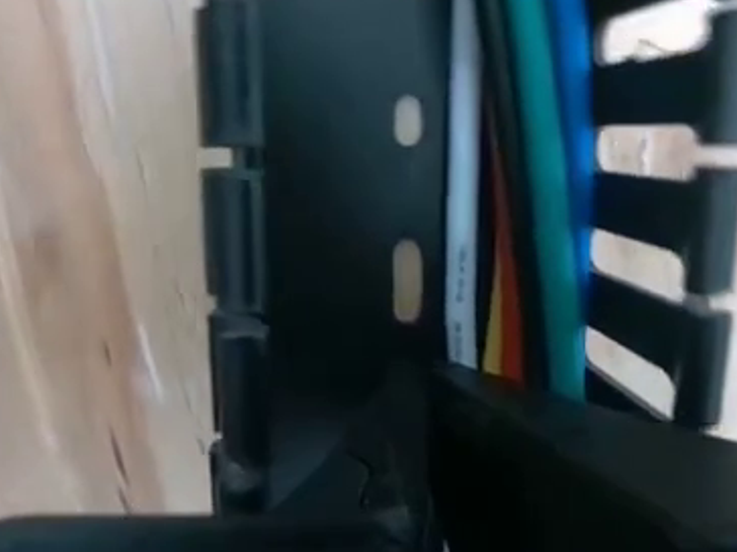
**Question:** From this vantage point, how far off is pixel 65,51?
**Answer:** About 3.4in

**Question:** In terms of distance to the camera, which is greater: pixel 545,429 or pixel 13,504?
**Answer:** Pixel 13,504

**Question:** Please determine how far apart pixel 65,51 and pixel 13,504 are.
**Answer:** About 2.7in

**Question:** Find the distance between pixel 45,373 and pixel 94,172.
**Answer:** About 1.2in

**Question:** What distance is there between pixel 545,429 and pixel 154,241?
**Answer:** About 2.4in

